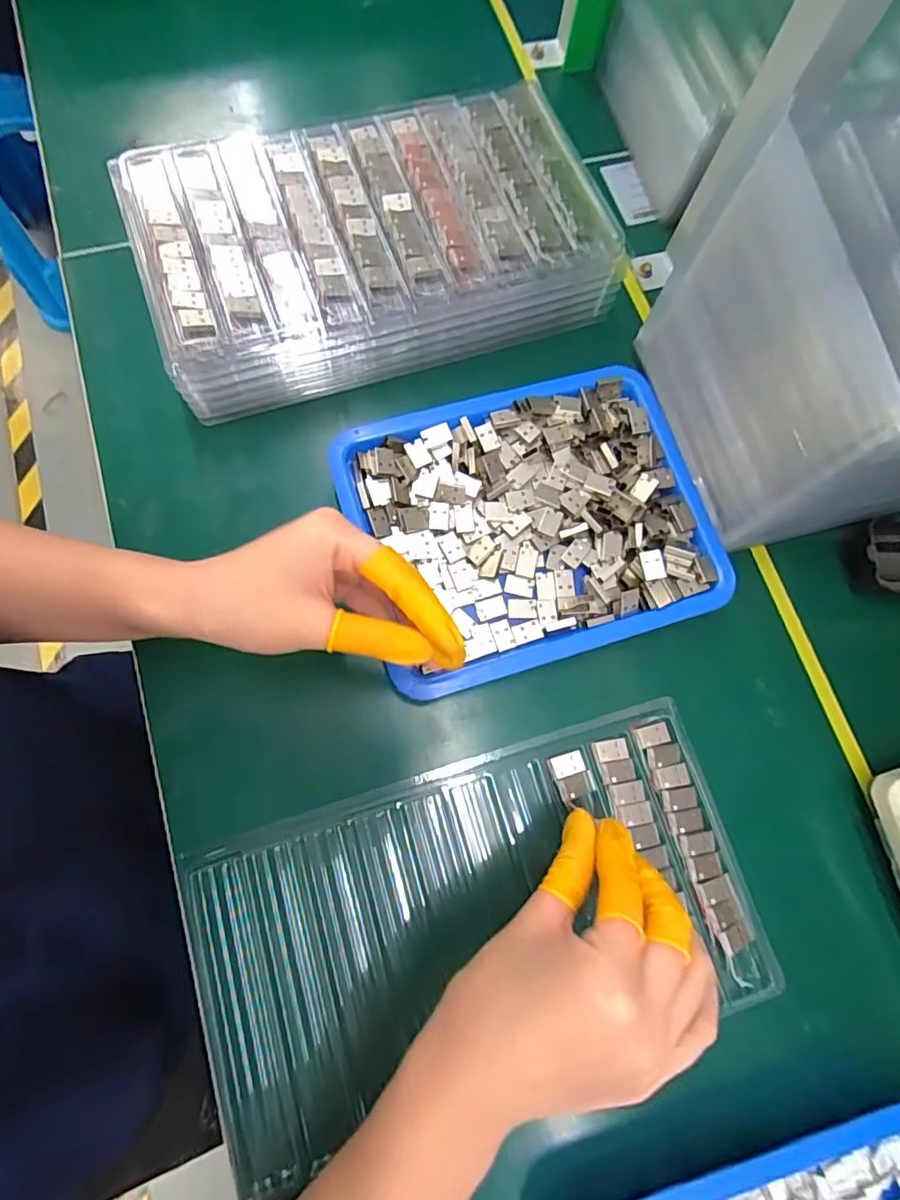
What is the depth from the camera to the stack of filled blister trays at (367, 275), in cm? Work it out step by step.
Opposite edges: (146, 304), (597, 191)
Real size across the line of sight ≈ 31.0 cm
Size in the image = √((597 - 146)² + (304 - 191)²) = 465 px
Focal length ≈ 540 px
Depth = focal length × real size / size in the image = 540 × 31.0 / 465 = 36.0 cm
